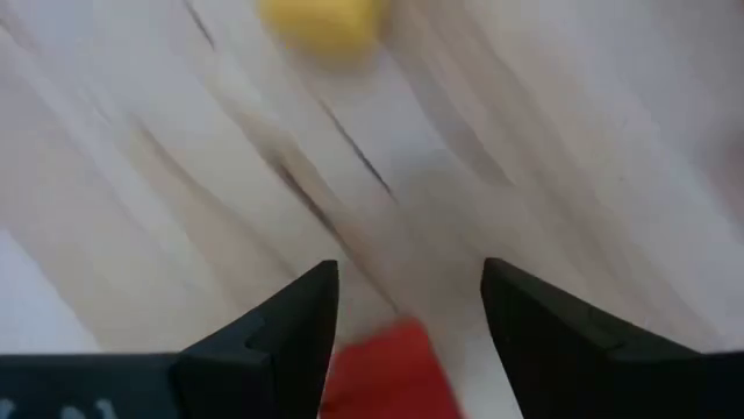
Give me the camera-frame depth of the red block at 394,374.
Along the camera's viewing axis, the red block at 394,374 is 10.8 cm out.
